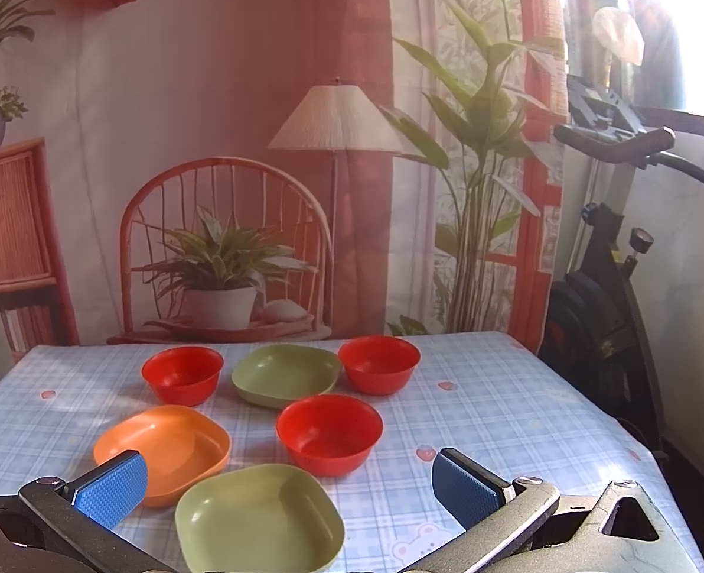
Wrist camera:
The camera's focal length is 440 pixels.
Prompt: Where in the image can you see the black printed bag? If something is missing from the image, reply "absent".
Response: absent

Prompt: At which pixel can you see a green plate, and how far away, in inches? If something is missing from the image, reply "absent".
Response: 285,375, 26 inches

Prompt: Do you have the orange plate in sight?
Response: yes

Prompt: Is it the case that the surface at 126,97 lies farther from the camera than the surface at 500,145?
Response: no

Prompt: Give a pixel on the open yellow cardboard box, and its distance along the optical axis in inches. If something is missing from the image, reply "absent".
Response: absent

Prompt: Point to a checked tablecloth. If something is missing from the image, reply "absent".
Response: 487,408

